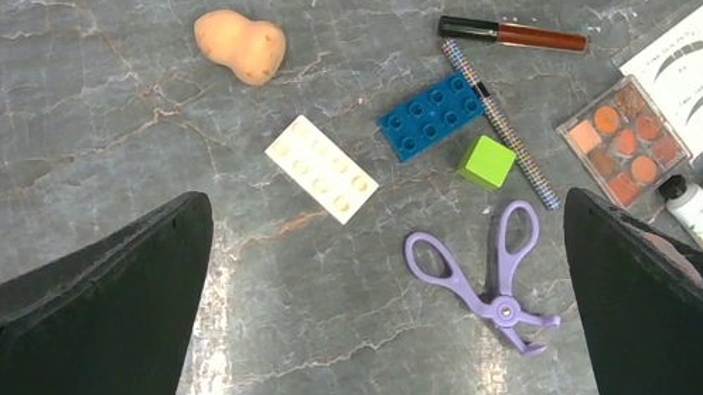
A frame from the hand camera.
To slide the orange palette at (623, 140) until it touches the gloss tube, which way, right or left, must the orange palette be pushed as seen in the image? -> Left
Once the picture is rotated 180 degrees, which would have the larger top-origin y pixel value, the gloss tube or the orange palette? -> The gloss tube
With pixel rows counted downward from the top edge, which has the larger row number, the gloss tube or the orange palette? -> The orange palette
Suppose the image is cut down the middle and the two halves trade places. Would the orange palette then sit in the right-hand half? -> No
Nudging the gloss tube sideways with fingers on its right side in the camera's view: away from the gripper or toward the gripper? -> Toward the gripper
